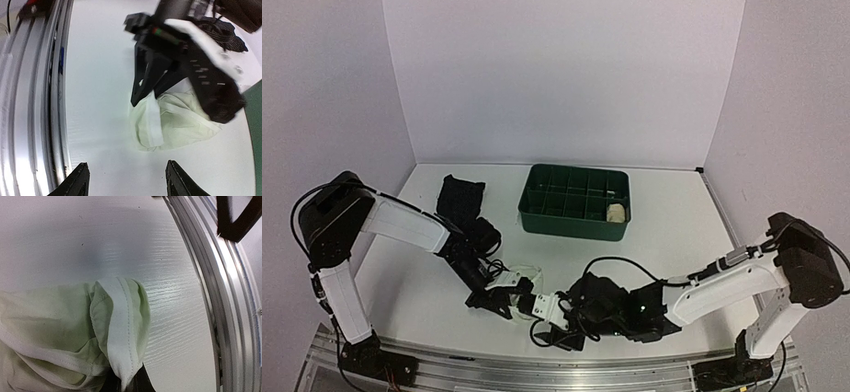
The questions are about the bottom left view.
1. Which way to the white underwear @ x=61, y=331 from the tool tip, left or right? Answer in a sentence.
Relative to the gripper, the white underwear @ x=61, y=331 is on the left.
2. I need the approach-axis distance from the fingertips to the white underwear @ x=61, y=331. Give it in m. Answer in a sentence.
For the fingertips to be even with the white underwear @ x=61, y=331, the arm must advance 0.007 metres.
3. Tell me whether the hand should shift up or down, as the wrist camera sees it, to point at the white underwear @ x=61, y=331. Answer in a sentence.
In my own camera frame, to point at the white underwear @ x=61, y=331 I have to go up.
